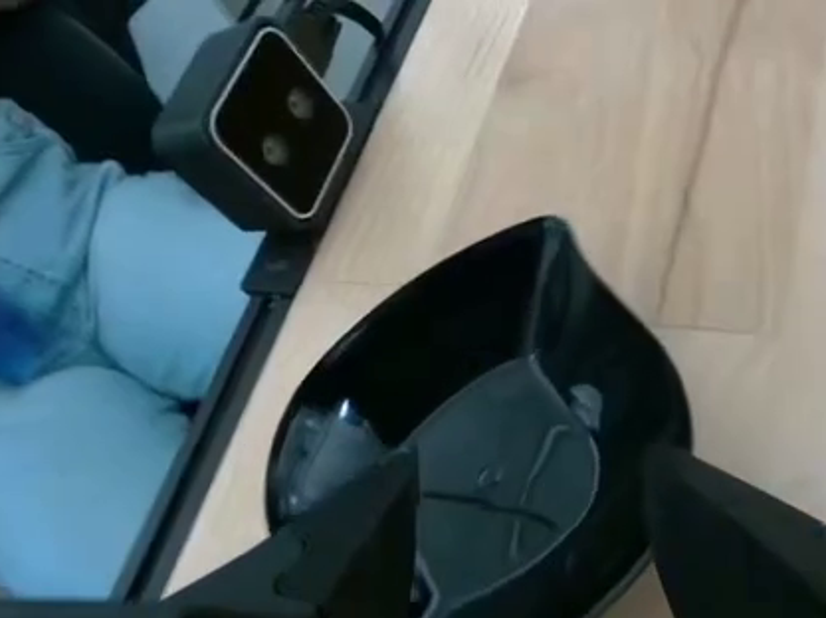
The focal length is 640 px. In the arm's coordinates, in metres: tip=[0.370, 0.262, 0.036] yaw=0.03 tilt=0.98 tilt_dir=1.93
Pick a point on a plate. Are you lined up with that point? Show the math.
Plate: pixel (482, 446)
Going straight down, the gripper lands at: (569, 509)
Gap right in the picture ≈ -0.020 m
Gap up in the picture ≈ 0.017 m
Picture right, in the arm's axes = (cos(yaw), sin(yaw)) = (cos(0.03), sin(0.03)) = (1.000, 0.030)
Picture up, in the arm's axes = (-sin(yaw), cos(yaw)) = (-0.030, 1.000)
Move = gap right · picture right + gap up · picture up = -0.020 · (1.000, 0.030) + 0.017 · (-0.030, 1.000) = (-0.021, 0.016) m
New position = tip + move = (0.370, 0.262) + (-0.021, 0.016) = (0.349, 0.278) m
Length of the move = √((-0.021)² + 0.016²) = 0.026 m
Lined up (within 0.02 m)? 0.026 ≥ 0.02, so no
